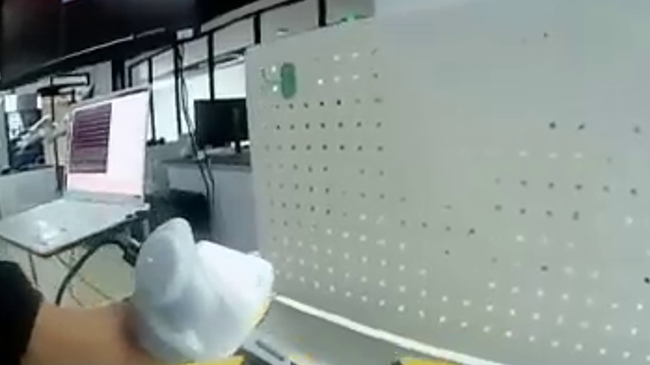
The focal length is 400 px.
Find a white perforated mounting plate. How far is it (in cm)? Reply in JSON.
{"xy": [582, 189], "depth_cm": 27.8}
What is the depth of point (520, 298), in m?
0.33
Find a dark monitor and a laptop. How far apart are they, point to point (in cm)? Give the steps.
Dark monitor: at (222, 120), depth ≈ 302.7 cm
Laptop: at (101, 198), depth ≈ 78.2 cm
Gap across the image ≈ 55.1 cm
Depth gap = 302.7 − 78.2 = 224.5 cm
Total distance = √(gap across the image² + depth gap²) = √(55.1² + 224.5²) = 231.2 cm
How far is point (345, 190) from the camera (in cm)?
45.2
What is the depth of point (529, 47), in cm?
28.9
